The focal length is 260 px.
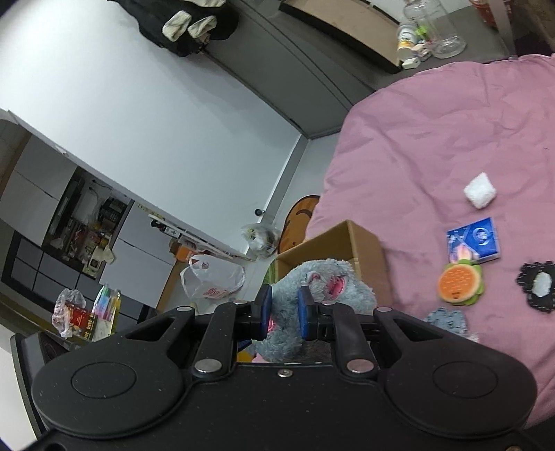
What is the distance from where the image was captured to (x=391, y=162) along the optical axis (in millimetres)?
452

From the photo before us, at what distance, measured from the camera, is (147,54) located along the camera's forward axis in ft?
3.39

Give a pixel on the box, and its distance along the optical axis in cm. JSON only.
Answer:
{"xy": [333, 243], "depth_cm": 39.1}

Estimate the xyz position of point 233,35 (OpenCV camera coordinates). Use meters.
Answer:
(-0.270, -1.016, 1.065)

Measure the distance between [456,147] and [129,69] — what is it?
146.2 centimetres

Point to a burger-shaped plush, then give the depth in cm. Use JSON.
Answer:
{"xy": [460, 283], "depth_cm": 25.3}

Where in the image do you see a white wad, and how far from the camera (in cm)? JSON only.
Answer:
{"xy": [480, 190], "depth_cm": 27.7}

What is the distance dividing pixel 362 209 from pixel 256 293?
1035 millimetres

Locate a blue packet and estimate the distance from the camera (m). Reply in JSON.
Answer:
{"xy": [475, 239], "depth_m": 0.260}

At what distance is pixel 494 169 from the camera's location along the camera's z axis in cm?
28.5

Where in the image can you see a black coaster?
(538, 286)

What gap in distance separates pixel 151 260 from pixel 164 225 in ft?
3.16

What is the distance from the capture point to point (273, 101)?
152.2cm

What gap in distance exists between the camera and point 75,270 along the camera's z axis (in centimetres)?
209.9

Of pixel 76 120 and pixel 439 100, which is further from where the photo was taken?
pixel 76 120

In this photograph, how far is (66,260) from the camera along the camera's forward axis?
6.604 ft

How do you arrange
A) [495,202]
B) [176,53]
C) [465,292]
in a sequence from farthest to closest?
[176,53]
[495,202]
[465,292]

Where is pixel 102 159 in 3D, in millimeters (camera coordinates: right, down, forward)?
(-885, -336, 991)

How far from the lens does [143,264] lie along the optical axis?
7.176 feet

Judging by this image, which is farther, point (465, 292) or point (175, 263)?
point (175, 263)

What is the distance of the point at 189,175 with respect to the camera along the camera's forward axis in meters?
1.28

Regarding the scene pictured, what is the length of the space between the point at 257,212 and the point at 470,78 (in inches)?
51.13
